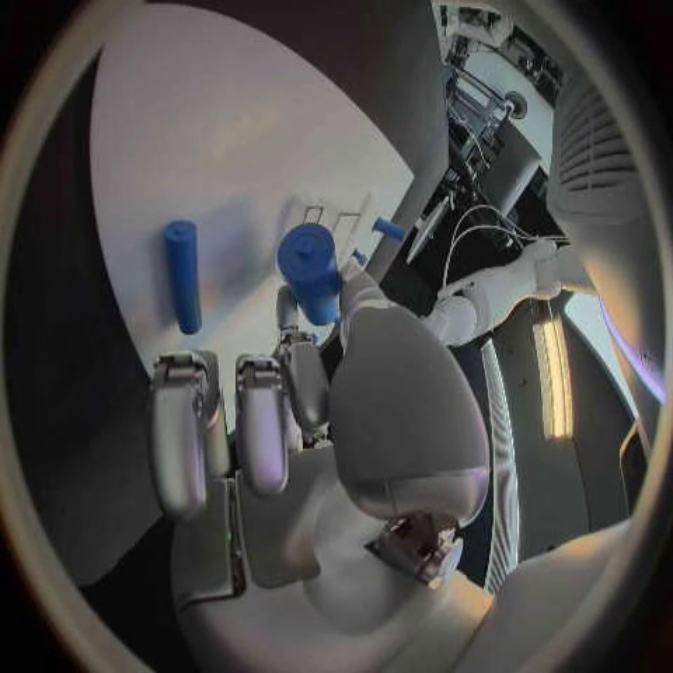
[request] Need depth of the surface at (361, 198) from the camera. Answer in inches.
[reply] 7.5 inches
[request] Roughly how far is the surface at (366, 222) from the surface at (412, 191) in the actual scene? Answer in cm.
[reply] 20.2 centimeters
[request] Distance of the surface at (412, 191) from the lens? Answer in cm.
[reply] 33.4 centimeters
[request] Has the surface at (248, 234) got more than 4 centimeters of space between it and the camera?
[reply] yes
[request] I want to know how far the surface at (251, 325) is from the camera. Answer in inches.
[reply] 6.7 inches
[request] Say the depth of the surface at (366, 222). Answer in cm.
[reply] 23.0 centimeters
